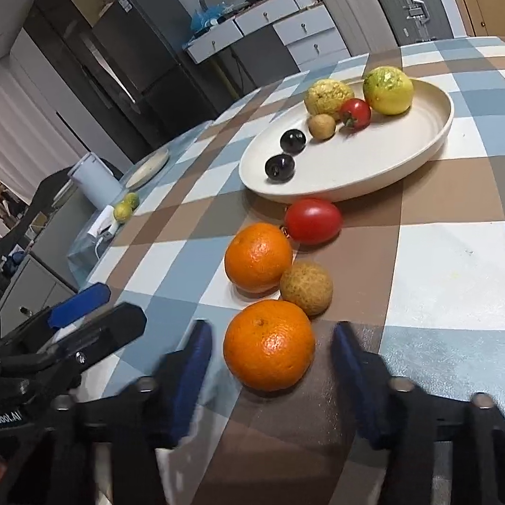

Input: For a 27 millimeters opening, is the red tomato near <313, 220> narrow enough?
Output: no
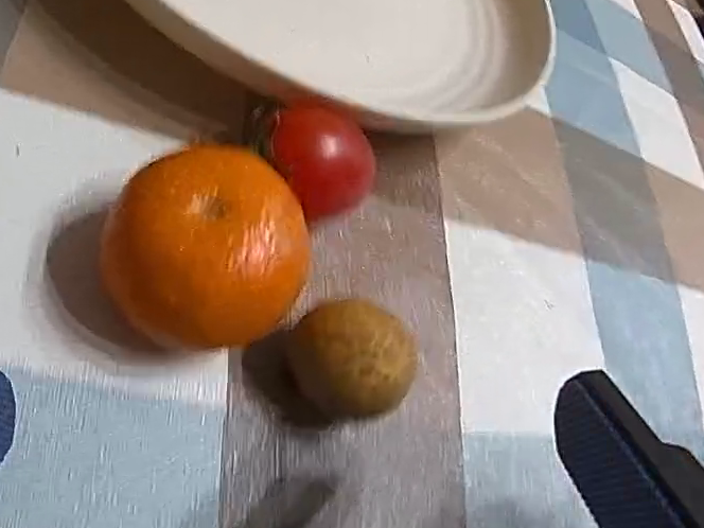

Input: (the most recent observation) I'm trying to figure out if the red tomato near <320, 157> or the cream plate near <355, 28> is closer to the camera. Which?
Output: That would be the red tomato.
